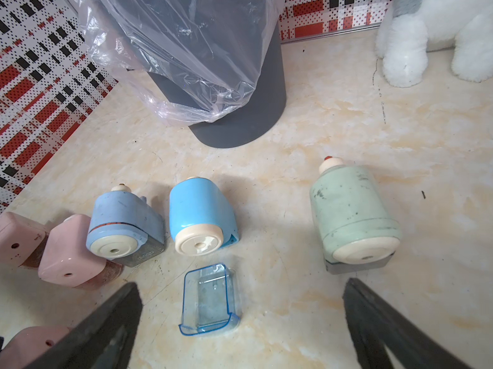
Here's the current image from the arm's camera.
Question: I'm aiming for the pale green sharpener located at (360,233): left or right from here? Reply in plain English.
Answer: I'd say right.

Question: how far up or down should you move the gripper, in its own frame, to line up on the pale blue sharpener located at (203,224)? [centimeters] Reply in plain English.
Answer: You'd move 4.4 cm down.

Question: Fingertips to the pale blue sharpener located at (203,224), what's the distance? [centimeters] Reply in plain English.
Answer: roughly 12.0 cm

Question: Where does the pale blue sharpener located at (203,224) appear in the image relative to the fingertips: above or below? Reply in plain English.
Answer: In the image, the pale blue sharpener located at (203,224) is above the fingertips.

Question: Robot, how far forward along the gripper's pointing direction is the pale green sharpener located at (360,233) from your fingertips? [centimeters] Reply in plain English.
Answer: It's 5.6 cm.

